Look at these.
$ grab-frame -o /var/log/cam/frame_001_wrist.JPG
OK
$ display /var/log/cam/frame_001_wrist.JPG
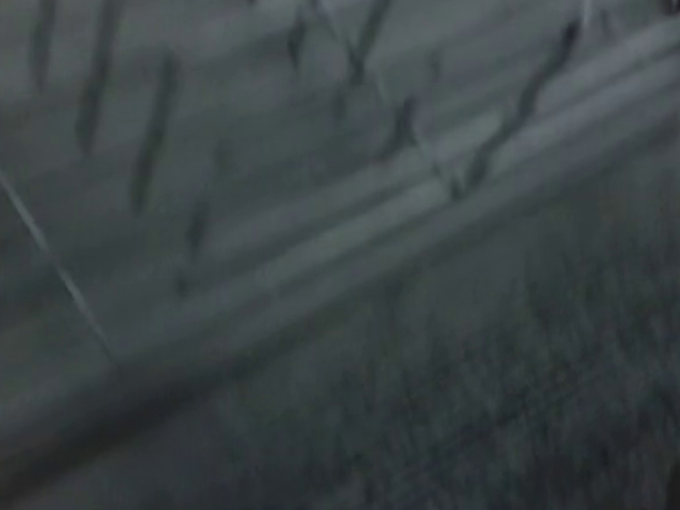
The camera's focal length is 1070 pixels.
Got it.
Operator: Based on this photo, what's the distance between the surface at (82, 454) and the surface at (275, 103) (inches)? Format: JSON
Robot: {"result_in": 6.9}
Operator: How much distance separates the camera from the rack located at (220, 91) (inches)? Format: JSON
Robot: {"result_in": 17.6}
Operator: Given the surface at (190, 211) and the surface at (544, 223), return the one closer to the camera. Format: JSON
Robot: {"result": "surface at (190, 211)"}
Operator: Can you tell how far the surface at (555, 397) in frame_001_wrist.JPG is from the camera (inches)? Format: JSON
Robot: {"result_in": 16.6}
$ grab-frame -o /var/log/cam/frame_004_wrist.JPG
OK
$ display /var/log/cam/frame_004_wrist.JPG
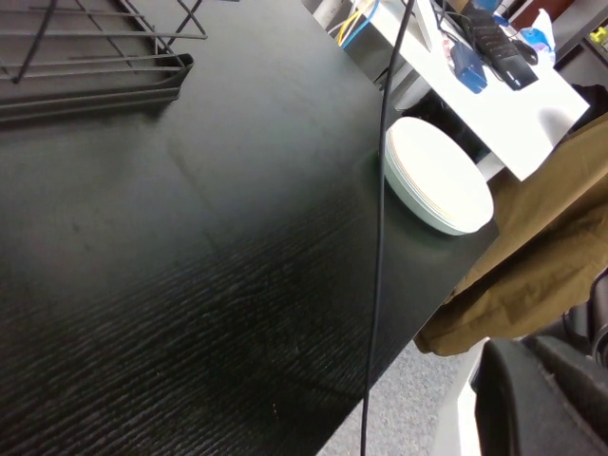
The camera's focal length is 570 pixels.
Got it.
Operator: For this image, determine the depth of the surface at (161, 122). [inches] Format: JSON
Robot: {"result_in": 21.7}
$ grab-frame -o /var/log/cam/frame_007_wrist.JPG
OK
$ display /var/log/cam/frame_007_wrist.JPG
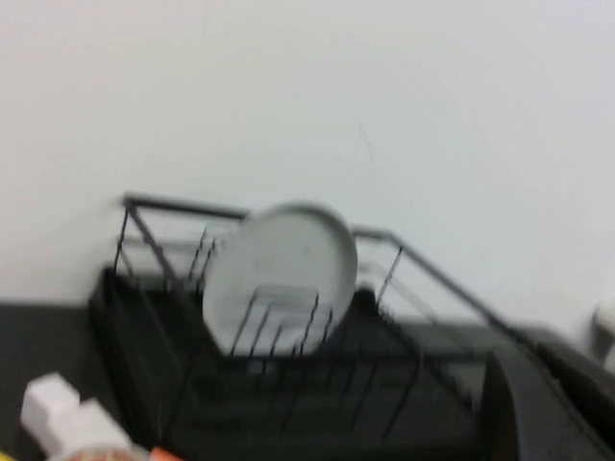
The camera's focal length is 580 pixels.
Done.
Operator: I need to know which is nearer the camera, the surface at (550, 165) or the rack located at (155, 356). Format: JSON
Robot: {"result": "rack located at (155, 356)"}
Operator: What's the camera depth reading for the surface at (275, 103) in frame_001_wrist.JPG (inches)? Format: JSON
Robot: {"result_in": 17.8}
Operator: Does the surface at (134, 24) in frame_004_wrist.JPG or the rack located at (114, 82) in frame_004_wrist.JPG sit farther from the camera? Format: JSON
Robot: {"result": "surface at (134, 24) in frame_004_wrist.JPG"}
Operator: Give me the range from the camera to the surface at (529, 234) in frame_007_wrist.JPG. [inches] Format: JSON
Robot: {"result_in": 39.2}
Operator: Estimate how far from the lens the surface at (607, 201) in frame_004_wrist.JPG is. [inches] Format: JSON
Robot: {"result_in": 53.3}
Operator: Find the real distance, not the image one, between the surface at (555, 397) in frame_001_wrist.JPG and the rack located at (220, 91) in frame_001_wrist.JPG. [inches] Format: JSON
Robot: {"result_in": 7.3}
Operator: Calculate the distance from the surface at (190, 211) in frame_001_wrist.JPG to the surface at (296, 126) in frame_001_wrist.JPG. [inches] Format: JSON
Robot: {"result_in": 2.8}
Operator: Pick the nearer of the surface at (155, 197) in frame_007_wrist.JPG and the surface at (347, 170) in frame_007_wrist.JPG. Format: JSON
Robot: {"result": "surface at (155, 197) in frame_007_wrist.JPG"}
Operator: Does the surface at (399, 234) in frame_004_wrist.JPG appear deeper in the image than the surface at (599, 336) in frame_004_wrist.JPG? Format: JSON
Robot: {"result": true}
